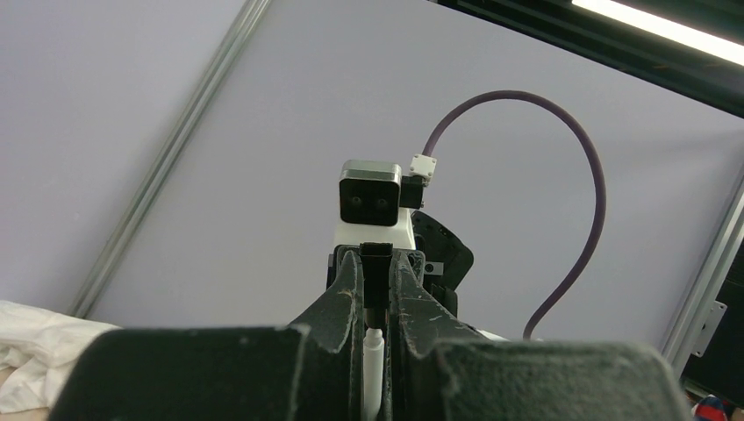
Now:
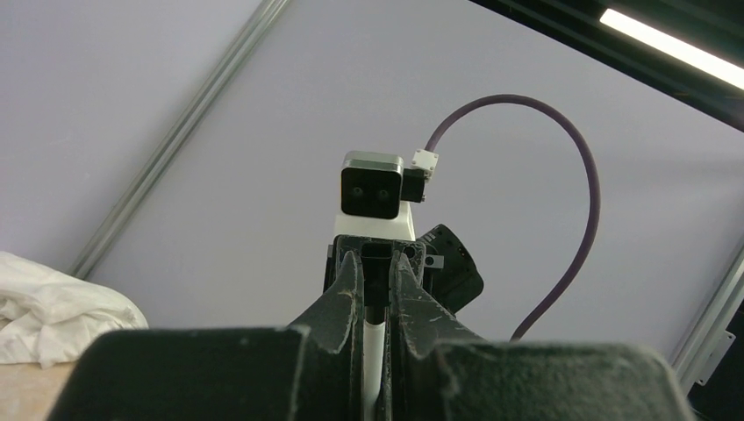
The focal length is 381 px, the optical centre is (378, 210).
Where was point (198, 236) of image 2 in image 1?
[194, 262]
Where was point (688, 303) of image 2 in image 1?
[677, 278]
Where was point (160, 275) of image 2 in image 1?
[160, 305]
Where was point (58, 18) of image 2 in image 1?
[30, 67]
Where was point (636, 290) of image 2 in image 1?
[626, 271]
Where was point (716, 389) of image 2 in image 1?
[712, 359]
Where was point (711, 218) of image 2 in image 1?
[691, 193]
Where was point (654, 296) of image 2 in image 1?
[644, 275]
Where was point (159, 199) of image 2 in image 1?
[151, 230]
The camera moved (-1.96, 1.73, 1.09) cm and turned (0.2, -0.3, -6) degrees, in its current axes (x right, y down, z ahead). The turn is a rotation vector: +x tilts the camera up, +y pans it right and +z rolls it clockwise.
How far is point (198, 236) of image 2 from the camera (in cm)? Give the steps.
Same point in image 1: (194, 262)
Lens distortion: small
Without the rotation = (194, 262) rotated by (-0.2, 0.3, 6) degrees = (192, 244)
Parallax in y = 244 - 236 = 8 px, too small to triangulate
Depth by eye ≈ 77.7 cm
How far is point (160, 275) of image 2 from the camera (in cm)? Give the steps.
Same point in image 1: (160, 305)
Lens distortion: small
Without the rotation = (160, 305) rotated by (-0.2, 0.3, 6) degrees = (154, 283)
Parallax in y = 283 - 275 = 8 px, too small to triangulate
Depth by eye ≈ 77.3 cm
